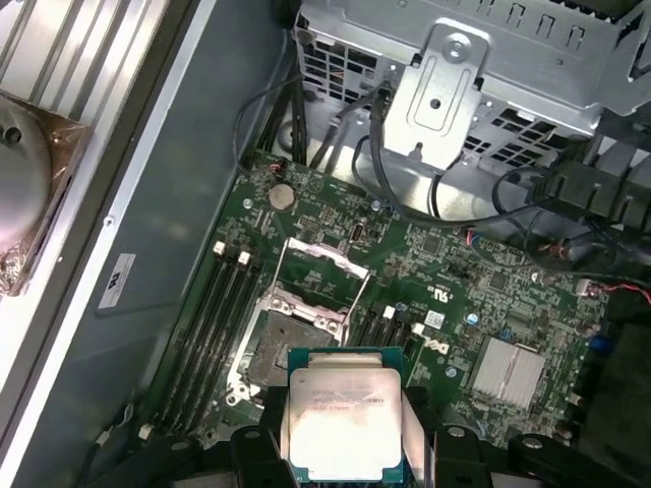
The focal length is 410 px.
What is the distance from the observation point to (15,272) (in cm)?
33.7

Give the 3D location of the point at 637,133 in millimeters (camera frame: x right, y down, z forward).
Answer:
(184, -67, 233)

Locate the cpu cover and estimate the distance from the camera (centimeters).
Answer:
[322, 268], 31.5 centimeters

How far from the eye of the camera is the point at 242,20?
0.23 metres

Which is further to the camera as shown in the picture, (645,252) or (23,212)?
(23,212)

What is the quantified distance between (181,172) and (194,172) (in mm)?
19

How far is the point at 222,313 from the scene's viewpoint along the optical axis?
0.31m

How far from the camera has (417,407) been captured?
13.6 cm

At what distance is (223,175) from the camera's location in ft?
0.98

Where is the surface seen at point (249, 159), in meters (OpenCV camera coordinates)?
(-0.057, -0.070, 0.314)

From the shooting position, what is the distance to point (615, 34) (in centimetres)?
23.6

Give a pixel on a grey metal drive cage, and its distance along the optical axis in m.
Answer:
(458, 81), 0.238 m

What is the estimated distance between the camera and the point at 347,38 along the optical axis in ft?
0.80

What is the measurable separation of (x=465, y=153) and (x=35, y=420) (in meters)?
0.32

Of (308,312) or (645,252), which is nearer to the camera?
(645,252)

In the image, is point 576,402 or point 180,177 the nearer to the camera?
point 180,177

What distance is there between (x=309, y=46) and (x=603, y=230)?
0.22 metres

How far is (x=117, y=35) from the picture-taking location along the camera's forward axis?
35.7 centimetres

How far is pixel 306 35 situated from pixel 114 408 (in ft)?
0.91
